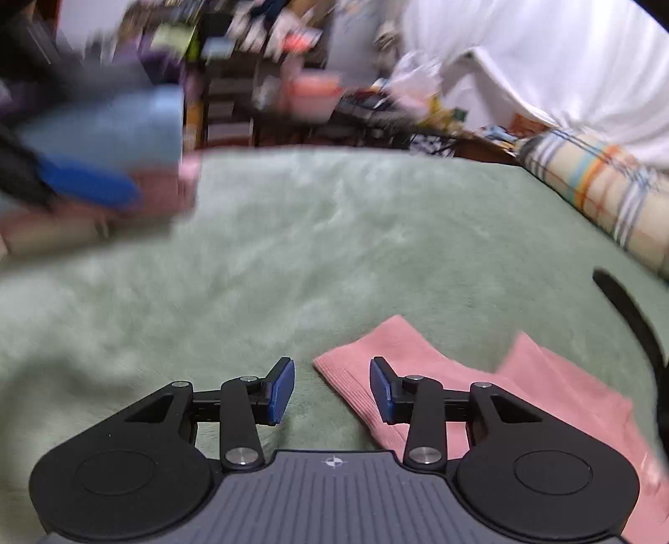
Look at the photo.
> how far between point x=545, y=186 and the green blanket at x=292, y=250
Around 101.6 cm.
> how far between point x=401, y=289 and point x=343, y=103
Around 77.2 cm.
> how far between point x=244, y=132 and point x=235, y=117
Around 15.5 cm.
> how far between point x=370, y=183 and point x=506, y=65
Around 170.4 cm.
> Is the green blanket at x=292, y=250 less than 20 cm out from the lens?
No.
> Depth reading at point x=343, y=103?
Around 81.2 cm.
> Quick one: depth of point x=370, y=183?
Around 47.1 cm.
